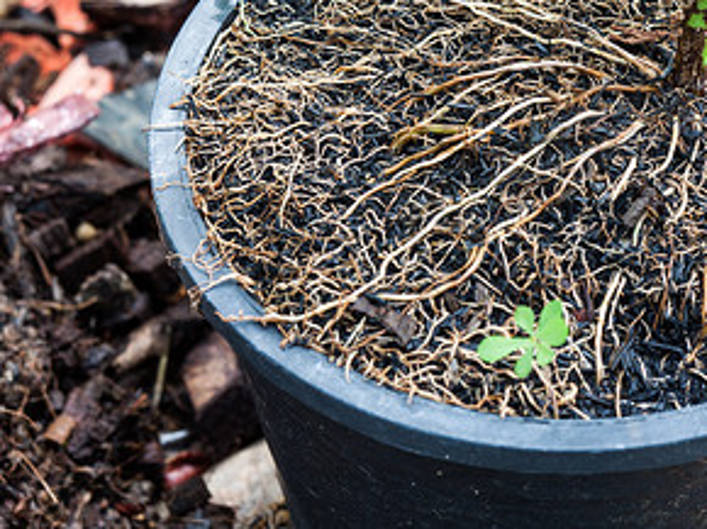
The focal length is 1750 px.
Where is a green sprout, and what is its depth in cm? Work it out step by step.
Pixel: (530, 344)
Endpoints: (488, 362), (564, 318)
Span in the image = sqrt((564 - 488)^2 + (362 - 318)^2) = 88 px
True span: about 3.1 cm
Distance = focal length * true span / span in the image = 1750 * 3.1 / 88 = 61.6 cm
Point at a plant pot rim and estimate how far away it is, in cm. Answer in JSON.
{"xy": [588, 435], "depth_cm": 59.7}
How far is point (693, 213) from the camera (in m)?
0.653
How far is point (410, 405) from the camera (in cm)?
60.7
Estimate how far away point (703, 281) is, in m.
0.638
